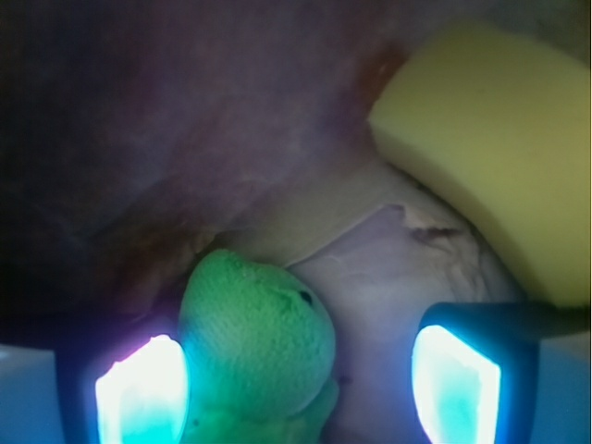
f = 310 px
The point at 205,212 has a depth from the camera of 9.8 cm.
The distance between the lens and the point at 215,215 is 9.8 cm.
